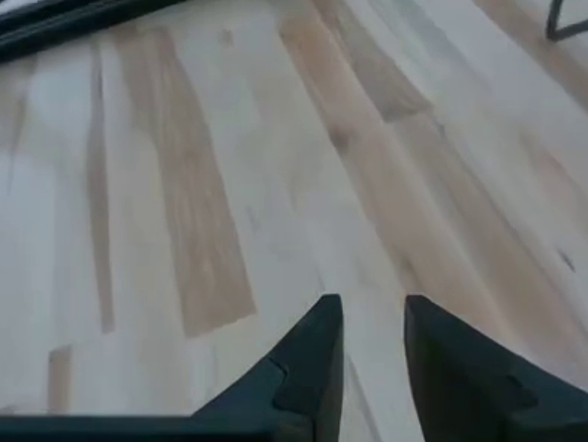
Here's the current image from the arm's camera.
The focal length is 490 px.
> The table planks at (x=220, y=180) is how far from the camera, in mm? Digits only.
373
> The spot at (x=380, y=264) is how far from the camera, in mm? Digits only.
299
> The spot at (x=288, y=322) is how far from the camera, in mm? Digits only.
290
